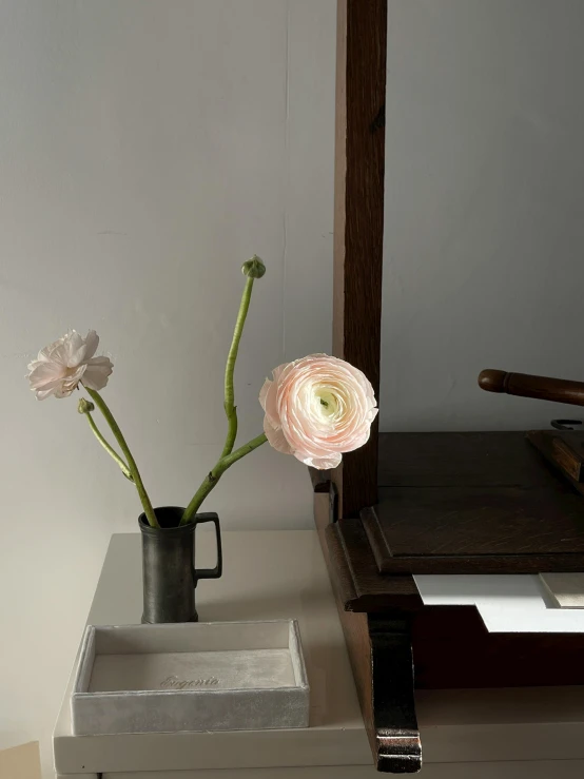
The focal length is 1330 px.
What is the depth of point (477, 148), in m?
1.30
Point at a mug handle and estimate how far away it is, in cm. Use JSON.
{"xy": [219, 551], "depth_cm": 115.1}
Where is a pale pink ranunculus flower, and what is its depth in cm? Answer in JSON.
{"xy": [317, 409], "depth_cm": 100.0}
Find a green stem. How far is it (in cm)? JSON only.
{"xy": [232, 367], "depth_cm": 110.0}
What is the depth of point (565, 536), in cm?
103.8
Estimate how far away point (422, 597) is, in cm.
97.0
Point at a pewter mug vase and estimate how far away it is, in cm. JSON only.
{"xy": [173, 565], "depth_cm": 111.0}
